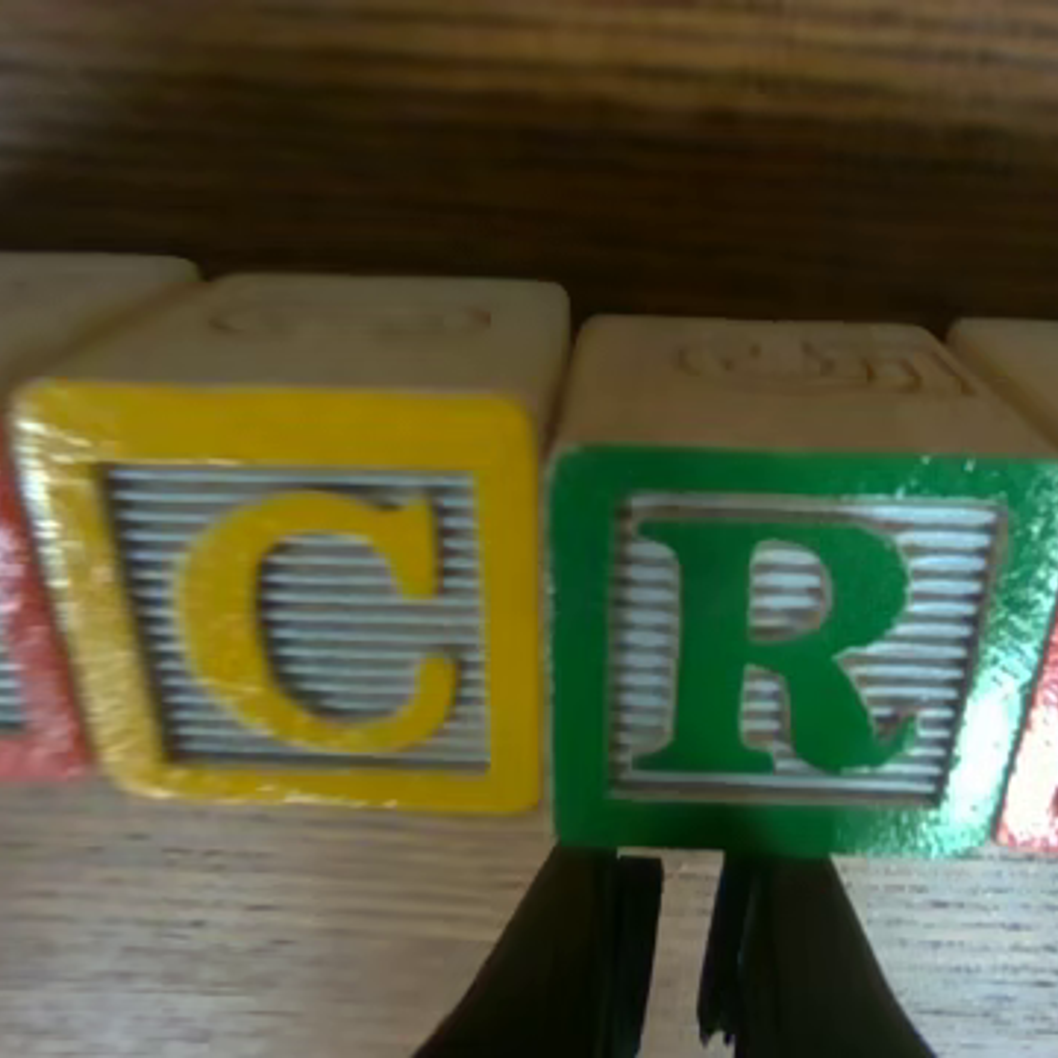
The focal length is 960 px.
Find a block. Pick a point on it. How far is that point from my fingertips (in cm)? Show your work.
Where the fingertips would meet: pixel (621, 876), depth ≈ 9.5 cm
Block: pixel (812, 501), depth ≈ 5.4 cm
Forward = object depth - fingertip depth = 5.4 - 9.5 = -4.1 cm
Right of the fingertips ≈ 1.1 cm
Down from the fingertips ≈ -3.6 cm
Distance = √(forward² + right² + down²) = √((-4.1)² + 1.1² + (-3.6)²) = 5.6 cm
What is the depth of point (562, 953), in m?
0.065
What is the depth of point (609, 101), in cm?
7.3
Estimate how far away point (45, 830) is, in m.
0.107
